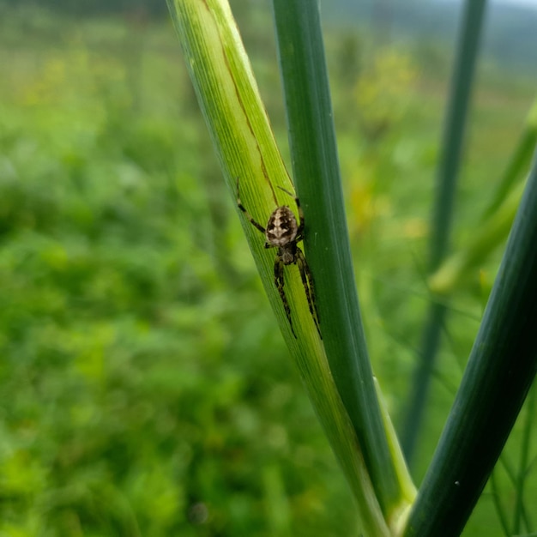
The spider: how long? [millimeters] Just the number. 26
